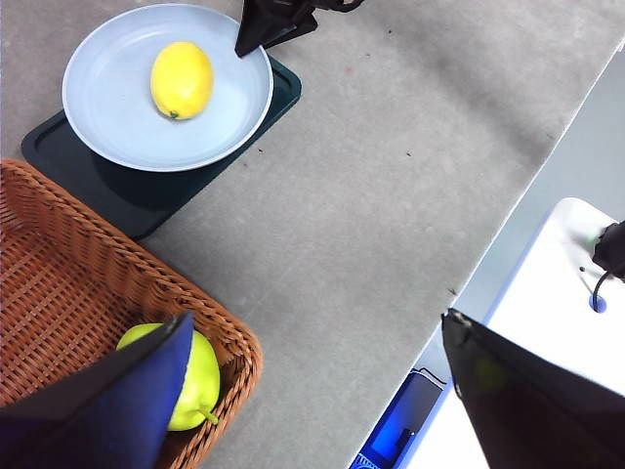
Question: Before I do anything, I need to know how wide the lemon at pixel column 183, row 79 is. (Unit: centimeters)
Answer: 6.1 centimeters

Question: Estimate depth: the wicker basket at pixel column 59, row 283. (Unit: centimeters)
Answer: 38.4 centimeters

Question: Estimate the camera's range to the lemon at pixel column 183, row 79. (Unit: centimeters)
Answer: 43.1 centimeters

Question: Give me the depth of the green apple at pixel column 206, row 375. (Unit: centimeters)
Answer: 30.8 centimeters

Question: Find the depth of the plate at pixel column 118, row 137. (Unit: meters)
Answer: 0.446 meters

